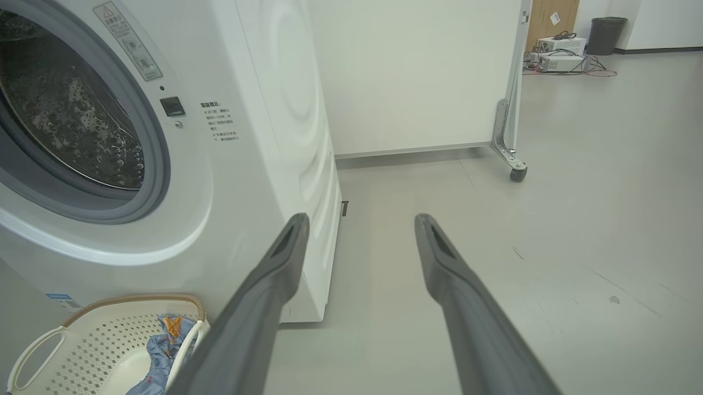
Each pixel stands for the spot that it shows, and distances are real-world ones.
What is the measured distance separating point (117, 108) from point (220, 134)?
0.231 meters

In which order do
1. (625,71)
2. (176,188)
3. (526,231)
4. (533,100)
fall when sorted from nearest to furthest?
(176,188) → (526,231) → (533,100) → (625,71)

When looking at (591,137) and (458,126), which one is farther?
(591,137)

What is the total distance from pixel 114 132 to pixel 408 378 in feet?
2.060

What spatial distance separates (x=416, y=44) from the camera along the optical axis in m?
0.840

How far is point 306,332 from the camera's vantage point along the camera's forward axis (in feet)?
1.859

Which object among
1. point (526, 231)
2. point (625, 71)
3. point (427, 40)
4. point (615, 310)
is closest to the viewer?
point (615, 310)

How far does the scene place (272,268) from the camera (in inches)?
3.22

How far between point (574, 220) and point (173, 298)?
3.210 feet

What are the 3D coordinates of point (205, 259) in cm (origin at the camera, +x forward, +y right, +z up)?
(43.7, -22.6, -6.6)

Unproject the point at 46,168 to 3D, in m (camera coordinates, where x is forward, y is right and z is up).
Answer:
(0.444, -0.505, 0.086)

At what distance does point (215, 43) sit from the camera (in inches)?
10.02

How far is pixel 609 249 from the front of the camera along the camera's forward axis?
24.49 inches

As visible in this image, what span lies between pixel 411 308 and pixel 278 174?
15.90 inches

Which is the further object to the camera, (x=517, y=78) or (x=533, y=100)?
(x=533, y=100)

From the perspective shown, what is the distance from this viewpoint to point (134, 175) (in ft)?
1.454

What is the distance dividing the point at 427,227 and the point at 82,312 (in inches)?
26.51

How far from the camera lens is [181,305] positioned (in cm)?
50.0

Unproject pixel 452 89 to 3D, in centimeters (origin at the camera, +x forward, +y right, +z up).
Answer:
(91.6, 36.8, 44.4)

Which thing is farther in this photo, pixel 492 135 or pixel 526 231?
pixel 492 135

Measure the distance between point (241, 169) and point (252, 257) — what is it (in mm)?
159

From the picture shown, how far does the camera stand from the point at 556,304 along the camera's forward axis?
534 mm

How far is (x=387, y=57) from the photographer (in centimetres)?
86.7
